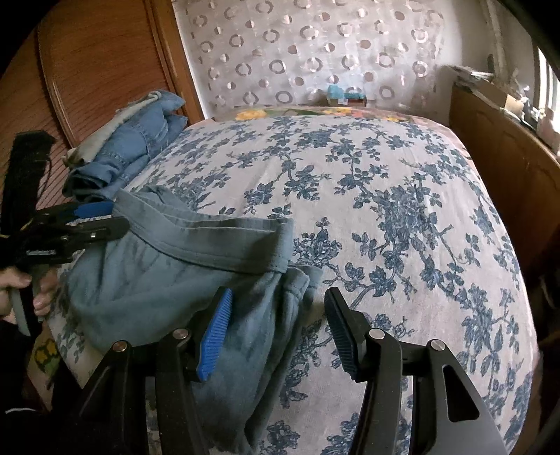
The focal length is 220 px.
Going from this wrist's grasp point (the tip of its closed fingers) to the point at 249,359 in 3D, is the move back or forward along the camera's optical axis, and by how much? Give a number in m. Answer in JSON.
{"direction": "back", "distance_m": 0.030}

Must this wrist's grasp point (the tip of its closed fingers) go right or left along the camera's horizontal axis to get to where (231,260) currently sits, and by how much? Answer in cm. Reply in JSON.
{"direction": "left", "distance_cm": 2.9}

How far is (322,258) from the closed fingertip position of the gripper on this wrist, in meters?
0.047

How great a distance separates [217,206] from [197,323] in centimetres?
14.9

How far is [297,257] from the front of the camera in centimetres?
15.8

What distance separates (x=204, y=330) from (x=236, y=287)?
0.049 m

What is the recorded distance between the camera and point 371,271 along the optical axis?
0.458 ft

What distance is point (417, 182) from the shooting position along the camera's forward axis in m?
0.189

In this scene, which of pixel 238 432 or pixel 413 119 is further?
pixel 413 119

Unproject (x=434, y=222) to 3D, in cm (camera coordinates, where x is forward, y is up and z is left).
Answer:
(15.4, 1.7, -13.4)

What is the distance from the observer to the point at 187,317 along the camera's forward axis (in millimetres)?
125

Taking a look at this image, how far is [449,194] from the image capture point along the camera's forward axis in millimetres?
173

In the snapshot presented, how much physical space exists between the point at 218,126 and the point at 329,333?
444 millimetres

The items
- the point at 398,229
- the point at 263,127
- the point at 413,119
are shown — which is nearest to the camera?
the point at 398,229

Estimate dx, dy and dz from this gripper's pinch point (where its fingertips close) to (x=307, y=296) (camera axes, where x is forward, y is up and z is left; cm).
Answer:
(0.3, 0.4, -1.8)

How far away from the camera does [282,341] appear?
0.361 feet

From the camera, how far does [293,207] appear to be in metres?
0.192

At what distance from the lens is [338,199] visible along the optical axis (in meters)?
0.190

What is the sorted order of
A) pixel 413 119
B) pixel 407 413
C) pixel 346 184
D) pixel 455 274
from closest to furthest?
pixel 407 413 < pixel 455 274 < pixel 346 184 < pixel 413 119

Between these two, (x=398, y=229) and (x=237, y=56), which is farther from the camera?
(x=237, y=56)

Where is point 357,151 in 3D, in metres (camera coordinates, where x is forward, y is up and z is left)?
(0.241, 0.110, -0.098)

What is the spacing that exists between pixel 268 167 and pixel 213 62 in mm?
2076

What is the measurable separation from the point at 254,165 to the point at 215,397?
237mm

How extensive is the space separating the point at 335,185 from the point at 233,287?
0.136 metres

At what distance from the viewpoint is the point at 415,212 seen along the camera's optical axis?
16.5 cm

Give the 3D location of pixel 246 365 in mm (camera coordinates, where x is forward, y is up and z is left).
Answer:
(98, -60, 14)

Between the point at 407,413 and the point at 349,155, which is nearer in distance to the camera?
the point at 407,413
